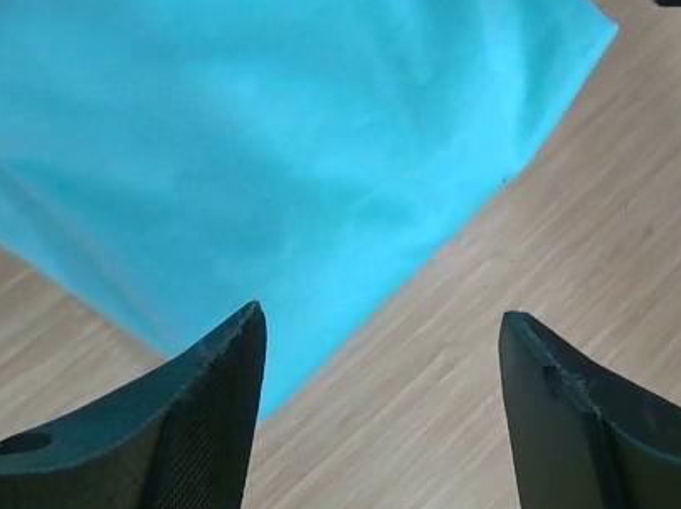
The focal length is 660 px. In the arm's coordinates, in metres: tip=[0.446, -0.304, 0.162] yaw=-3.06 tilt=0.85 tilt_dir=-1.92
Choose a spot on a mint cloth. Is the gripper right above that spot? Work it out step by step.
Mint cloth: pixel (256, 79)
Where the gripper would land: (279, 258)
Error right in the picture ≈ -0.006 m
Error up in the picture ≈ 0.061 m
Picture right, in the arm's axes = (cos(yaw), sin(yaw)) = (cos(-3.06), sin(-3.06)) = (-0.997, -0.082)
Picture up, in the arm's axes = (-sin(yaw), cos(yaw)) = (0.082, -0.997)
Move = error right × picture right + error up × picture up = -0.006 × (-0.997, -0.082) + 0.061 × (0.082, -0.997) = (0.011, -0.060) m
Target = tip + move = (0.446, -0.304) + (0.011, -0.060) = (0.457, -0.364) m
Distance to move = √(0.011² + (-0.060)²) = 0.061 m
Lined up (within 0.02 m)? 0.061 ≥ 0.02, so no
